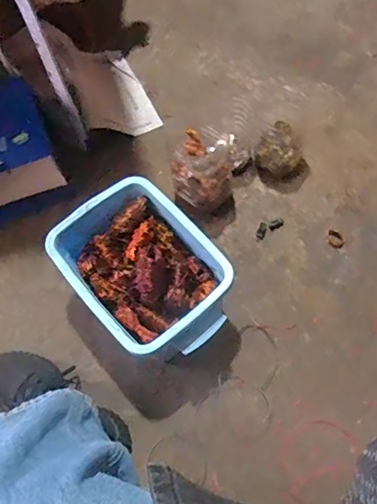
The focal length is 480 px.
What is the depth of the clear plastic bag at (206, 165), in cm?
89.9
